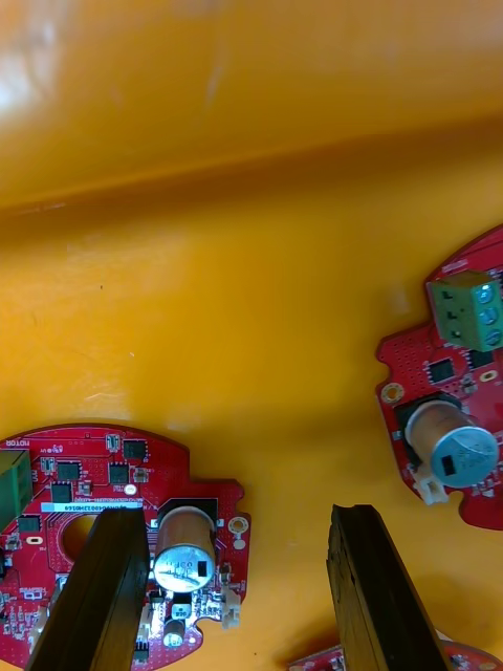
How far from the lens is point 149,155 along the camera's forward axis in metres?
0.087

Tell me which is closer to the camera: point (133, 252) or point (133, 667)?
point (133, 252)

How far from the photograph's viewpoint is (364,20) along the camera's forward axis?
0.081 metres

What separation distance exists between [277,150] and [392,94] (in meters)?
0.027

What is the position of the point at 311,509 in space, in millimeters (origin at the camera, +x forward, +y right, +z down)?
(129, 22, 58)

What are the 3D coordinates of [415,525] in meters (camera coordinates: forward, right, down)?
(0.136, 0.058, 0.067)

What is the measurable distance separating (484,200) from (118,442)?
111mm

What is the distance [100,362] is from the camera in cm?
10.5

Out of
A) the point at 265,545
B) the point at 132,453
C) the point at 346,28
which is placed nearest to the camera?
the point at 346,28

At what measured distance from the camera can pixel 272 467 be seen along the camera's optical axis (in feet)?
0.399

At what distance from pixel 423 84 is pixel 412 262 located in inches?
1.51

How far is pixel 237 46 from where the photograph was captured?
0.265 feet

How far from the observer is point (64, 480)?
11.4 cm

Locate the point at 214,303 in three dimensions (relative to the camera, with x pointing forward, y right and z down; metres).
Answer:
(0.100, -0.007, -0.005)

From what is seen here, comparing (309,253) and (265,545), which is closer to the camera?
(309,253)

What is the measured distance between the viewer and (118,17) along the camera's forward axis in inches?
3.06

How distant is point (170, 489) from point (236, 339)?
0.049 meters

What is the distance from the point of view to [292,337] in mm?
105

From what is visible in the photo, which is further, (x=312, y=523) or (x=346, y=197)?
(x=312, y=523)

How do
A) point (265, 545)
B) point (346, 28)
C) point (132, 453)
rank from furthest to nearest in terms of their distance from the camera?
1. point (265, 545)
2. point (132, 453)
3. point (346, 28)

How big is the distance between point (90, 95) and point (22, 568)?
128 millimetres

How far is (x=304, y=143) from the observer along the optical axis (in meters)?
0.088

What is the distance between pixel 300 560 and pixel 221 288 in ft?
0.328
